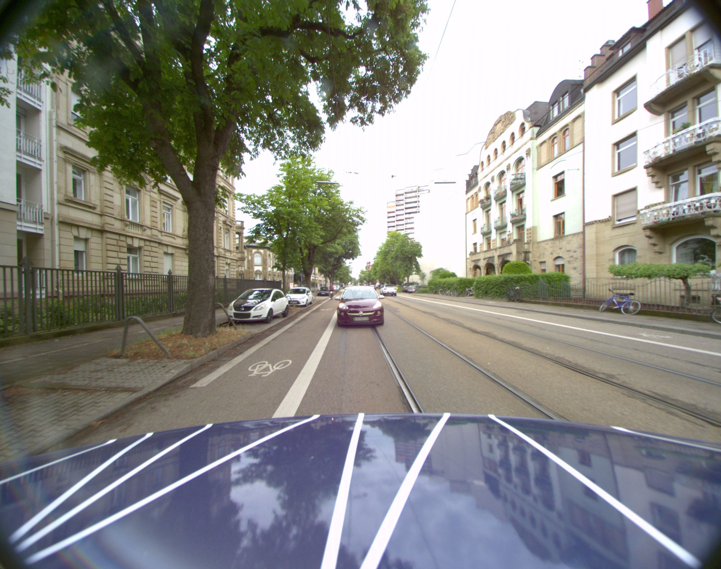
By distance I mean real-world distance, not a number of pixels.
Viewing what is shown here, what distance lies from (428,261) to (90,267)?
205ft

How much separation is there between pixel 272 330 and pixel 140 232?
14249mm

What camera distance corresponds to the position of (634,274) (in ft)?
38.6

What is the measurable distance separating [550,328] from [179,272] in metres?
24.9

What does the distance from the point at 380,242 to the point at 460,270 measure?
2648 cm

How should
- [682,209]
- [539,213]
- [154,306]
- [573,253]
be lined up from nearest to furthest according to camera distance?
[154,306] < [682,209] < [573,253] < [539,213]

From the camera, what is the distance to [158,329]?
9.21 metres

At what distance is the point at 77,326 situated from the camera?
25.2 feet

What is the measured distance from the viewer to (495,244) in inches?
1200

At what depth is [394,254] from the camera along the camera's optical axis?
55.5 meters

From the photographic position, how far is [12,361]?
546 centimetres

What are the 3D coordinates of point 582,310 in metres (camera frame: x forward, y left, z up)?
(12.95, -11.27, -1.17)

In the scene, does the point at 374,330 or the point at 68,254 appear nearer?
the point at 374,330

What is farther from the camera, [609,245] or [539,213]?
[539,213]

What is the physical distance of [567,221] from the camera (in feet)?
68.2

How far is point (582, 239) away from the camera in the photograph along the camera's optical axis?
19.5 m

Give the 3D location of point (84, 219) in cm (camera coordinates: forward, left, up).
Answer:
(1351, 1479, 360)

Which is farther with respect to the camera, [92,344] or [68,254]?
[68,254]

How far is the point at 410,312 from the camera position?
14178mm

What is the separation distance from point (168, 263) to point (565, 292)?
2941cm

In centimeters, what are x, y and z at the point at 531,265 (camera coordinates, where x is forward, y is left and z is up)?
(2433, -1626, 209)

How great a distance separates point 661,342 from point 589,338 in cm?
161

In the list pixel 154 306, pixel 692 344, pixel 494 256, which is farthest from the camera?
pixel 494 256
